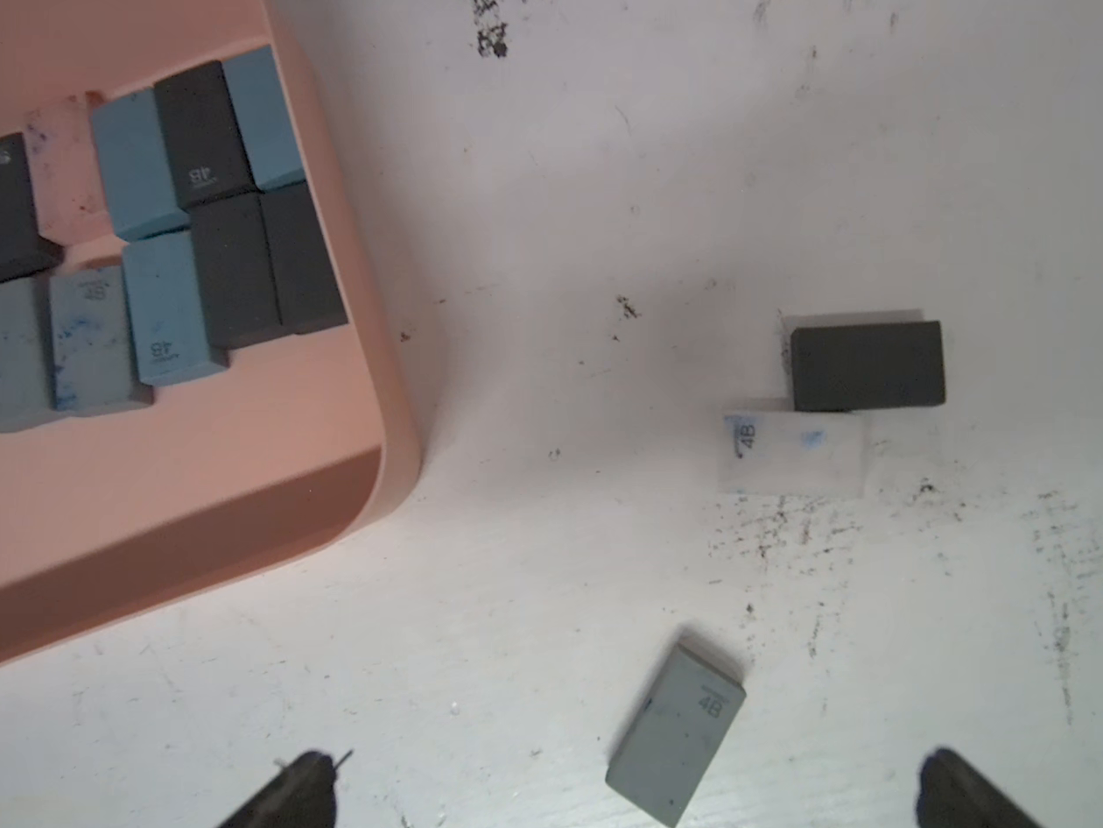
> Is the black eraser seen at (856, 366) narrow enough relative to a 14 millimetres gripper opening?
Nope
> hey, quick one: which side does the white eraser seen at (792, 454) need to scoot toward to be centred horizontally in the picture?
Left
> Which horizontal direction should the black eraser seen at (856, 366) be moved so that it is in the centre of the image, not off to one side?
Left
